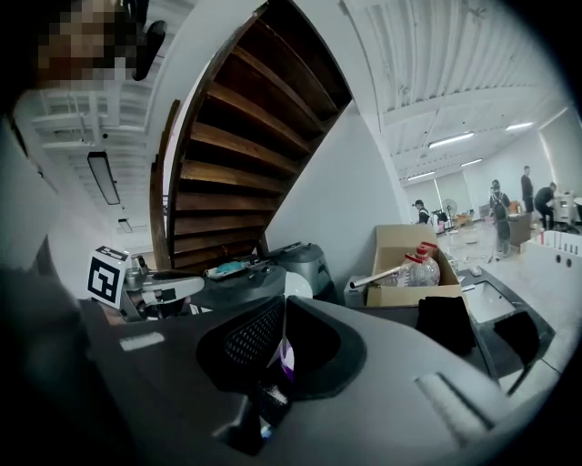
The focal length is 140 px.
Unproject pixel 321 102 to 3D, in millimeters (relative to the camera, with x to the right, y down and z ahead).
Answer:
(303, -1180, 1003)

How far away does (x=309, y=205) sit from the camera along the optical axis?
155.9 centimetres

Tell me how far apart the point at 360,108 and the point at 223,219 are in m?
1.902

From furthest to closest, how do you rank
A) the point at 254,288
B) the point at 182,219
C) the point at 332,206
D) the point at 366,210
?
1. the point at 332,206
2. the point at 366,210
3. the point at 182,219
4. the point at 254,288

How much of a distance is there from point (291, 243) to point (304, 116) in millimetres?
1414

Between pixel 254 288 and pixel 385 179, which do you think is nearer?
pixel 254 288

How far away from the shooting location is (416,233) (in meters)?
0.955

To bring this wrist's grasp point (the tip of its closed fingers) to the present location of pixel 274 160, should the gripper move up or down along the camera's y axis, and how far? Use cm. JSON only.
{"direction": "up", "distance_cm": 69.1}

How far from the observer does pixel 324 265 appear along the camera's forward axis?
1.271 m

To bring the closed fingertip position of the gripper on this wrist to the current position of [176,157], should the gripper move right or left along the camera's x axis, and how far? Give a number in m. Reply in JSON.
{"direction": "left", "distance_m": 0.697}

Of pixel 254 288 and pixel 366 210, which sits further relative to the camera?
pixel 366 210

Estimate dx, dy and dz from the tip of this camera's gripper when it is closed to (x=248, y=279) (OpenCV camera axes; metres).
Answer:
(-0.181, 0.186, 0.498)

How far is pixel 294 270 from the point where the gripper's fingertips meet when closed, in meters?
1.021

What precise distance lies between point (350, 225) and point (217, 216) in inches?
54.94

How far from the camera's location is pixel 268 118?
2.934ft

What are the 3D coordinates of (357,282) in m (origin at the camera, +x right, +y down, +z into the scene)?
(0.357, 0.282, 0.646)

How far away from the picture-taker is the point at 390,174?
3.726 ft

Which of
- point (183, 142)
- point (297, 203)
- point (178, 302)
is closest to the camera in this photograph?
point (178, 302)

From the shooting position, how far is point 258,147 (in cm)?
107.1

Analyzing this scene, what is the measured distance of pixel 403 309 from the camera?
0.392 m

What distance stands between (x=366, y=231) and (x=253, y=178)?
4.046 ft

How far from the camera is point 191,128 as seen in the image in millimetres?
577

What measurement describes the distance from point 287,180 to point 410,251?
1.475 metres

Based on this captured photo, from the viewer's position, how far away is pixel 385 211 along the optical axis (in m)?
1.165

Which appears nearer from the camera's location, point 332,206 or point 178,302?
point 178,302

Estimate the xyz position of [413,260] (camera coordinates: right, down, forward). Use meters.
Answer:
(0.627, 0.163, 0.547)

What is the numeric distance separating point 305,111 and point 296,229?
1254 millimetres
